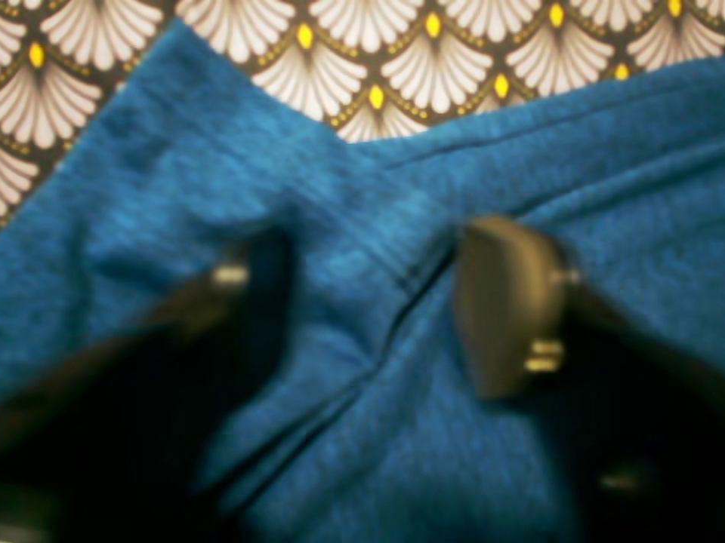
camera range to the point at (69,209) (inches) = 4.2
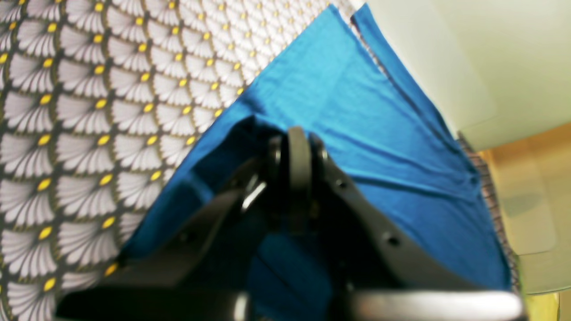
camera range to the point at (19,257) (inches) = 4.8
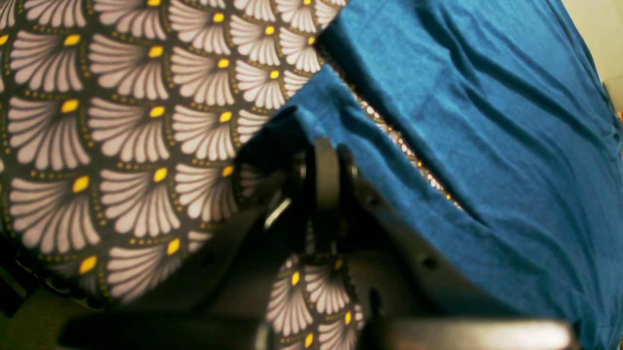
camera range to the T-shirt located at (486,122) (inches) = 9.9
